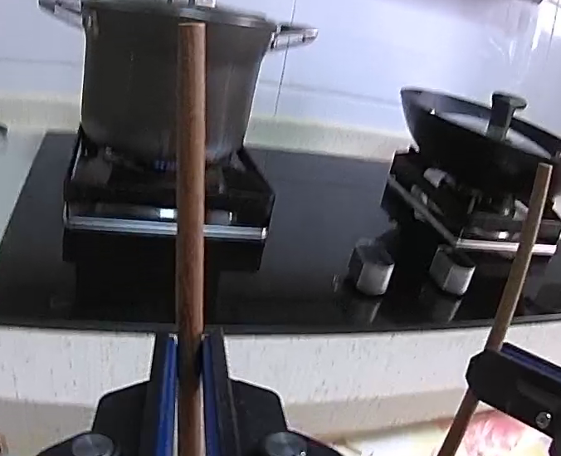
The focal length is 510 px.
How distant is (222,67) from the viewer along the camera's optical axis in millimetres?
467

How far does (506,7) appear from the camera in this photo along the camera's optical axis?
91.6 cm

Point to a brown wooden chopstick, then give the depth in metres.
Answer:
(190, 208), 0.109 metres

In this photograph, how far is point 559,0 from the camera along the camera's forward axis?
944mm

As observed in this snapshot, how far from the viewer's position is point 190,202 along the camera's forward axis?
10.8cm

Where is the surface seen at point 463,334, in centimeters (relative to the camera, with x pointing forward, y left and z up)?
(47.1, -18.1, -10.1)

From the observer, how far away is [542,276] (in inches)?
24.58

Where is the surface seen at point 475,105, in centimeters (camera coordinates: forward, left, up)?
(78.1, -32.5, 19.4)

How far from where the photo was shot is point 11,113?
0.725m

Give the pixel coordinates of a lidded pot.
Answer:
[172,76]

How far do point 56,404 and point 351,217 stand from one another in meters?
0.447

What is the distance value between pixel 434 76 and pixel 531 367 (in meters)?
0.888

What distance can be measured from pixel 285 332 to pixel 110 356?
0.144 metres

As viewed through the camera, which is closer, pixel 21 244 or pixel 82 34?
pixel 21 244

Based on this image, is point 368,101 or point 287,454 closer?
point 287,454

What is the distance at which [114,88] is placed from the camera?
464mm

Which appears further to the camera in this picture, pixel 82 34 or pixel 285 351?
pixel 82 34

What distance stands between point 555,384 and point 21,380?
307 millimetres

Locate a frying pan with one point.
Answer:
(500, 142)

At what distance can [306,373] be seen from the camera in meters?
0.377
